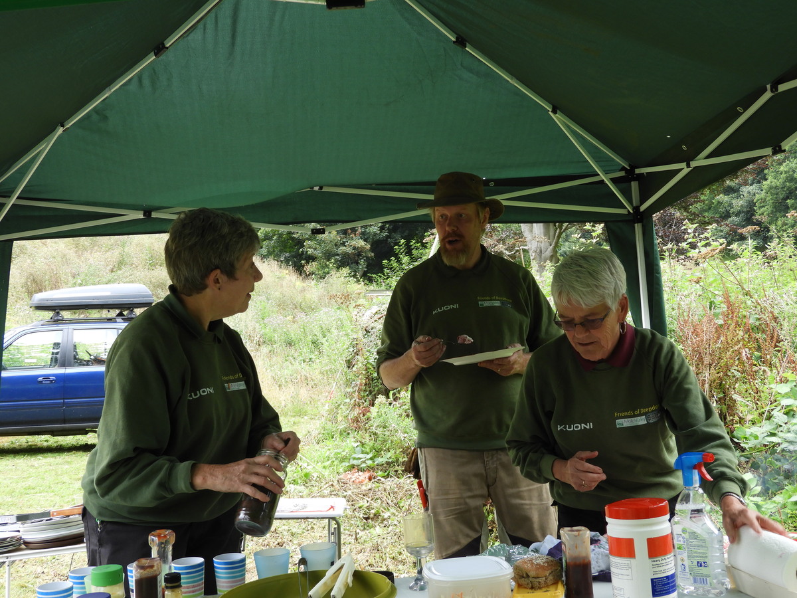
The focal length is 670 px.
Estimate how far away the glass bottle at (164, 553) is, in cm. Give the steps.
Opposite edges: (169, 529), (162, 578)
Physical size ≈ 11.1 cm
Size in pixels = √((169 − 162)² + (578 − 529)²) = 49 px
Distance from the camera = focal length × physical size ÷ size in pixels = 670 × 11.1 ÷ 49 = 151.8 cm
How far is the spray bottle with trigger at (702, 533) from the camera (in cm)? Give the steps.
Opposite edges: (691, 452), (703, 595)
Physical size ≈ 31.4 cm
Size in pixels = √((703 − 691)² + (595 − 452)²) = 144 px
Distance from the camera = focal length × physical size ÷ size in pixels = 670 × 31.4 ÷ 144 = 146.1 cm
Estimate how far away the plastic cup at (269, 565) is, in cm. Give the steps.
Opposite edges: (253, 557), (289, 557)
Physical size ≈ 8.5 cm
Size in pixels = 289 − 253 = 36 px
Distance from the camera = focal length × physical size ÷ size in pixels = 670 × 8.5 ÷ 36 = 158.2 cm
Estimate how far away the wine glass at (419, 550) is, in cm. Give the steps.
Opposite edges: (417, 513), (422, 590)
Physical size ≈ 18.8 cm
Size in pixels = √((422 − 417)² + (590 − 513)²) = 77 px
Distance from the camera = focal length × physical size ÷ size in pixels = 670 × 18.8 ÷ 77 = 163.6 cm
